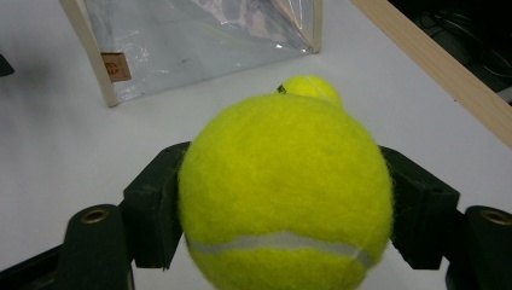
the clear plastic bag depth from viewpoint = 31cm
